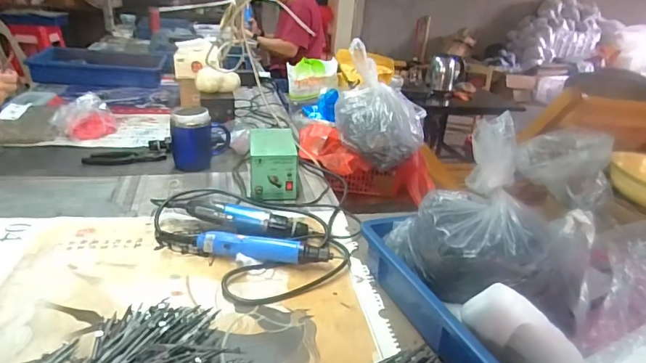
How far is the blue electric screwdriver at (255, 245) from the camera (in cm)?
67.4
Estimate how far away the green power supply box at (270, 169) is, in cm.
89.6
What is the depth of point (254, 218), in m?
0.728
